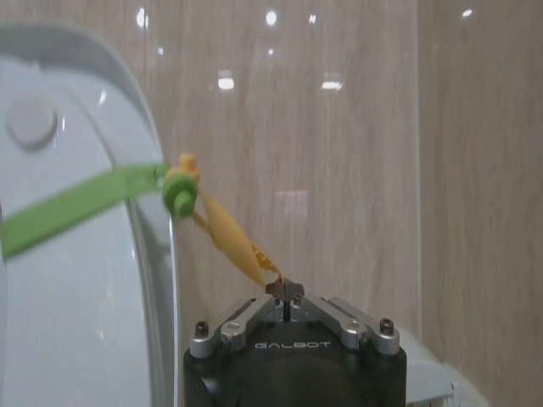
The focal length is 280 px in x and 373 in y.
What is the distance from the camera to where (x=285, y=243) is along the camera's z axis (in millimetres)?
599

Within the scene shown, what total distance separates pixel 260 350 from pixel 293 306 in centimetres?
4.1

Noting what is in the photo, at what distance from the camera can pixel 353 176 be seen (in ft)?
2.020

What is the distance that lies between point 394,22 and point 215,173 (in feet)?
1.576

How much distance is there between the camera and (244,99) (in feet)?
2.010

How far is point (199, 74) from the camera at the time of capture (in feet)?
2.002

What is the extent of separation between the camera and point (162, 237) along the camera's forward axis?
17.3 cm

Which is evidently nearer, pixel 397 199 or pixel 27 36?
pixel 27 36

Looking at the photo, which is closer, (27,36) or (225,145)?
(27,36)

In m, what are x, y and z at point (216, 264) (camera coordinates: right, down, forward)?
(-0.117, 0.091, 0.575)

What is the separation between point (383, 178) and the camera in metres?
0.613

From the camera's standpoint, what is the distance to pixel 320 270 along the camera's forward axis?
0.602 metres

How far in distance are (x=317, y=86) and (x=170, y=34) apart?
1.122 ft

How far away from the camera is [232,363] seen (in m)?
0.114

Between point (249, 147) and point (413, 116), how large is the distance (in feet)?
1.231

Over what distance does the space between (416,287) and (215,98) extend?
0.553m

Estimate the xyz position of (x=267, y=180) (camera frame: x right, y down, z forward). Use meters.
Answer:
(-0.010, -0.044, 0.611)

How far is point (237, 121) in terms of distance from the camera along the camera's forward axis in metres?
0.611

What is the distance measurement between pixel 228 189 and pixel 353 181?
28.1 centimetres

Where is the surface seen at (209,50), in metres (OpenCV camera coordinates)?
(-0.139, -0.262, 0.611)
